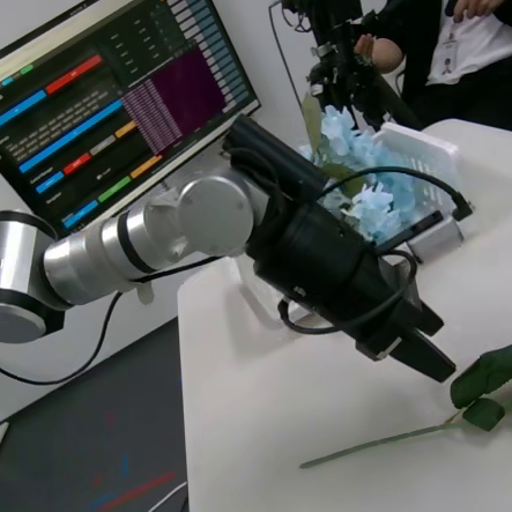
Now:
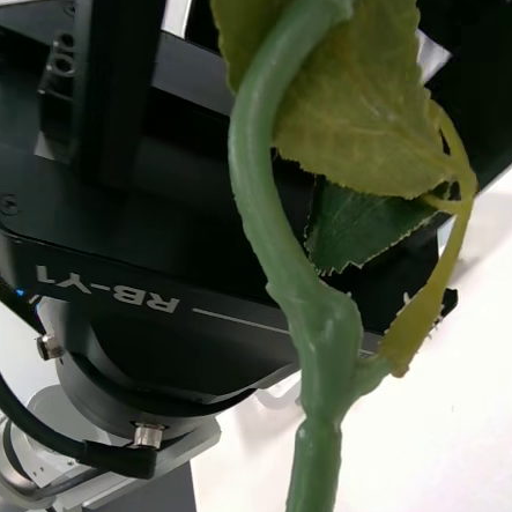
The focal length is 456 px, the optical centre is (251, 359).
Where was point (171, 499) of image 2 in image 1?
[138, 403]
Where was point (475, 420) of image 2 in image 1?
hidden
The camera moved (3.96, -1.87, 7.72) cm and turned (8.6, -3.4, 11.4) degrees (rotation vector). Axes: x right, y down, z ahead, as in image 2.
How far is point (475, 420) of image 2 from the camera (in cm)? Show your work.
In image 1: hidden, so can't triangulate
Depth by eye ≈ 43.1 cm
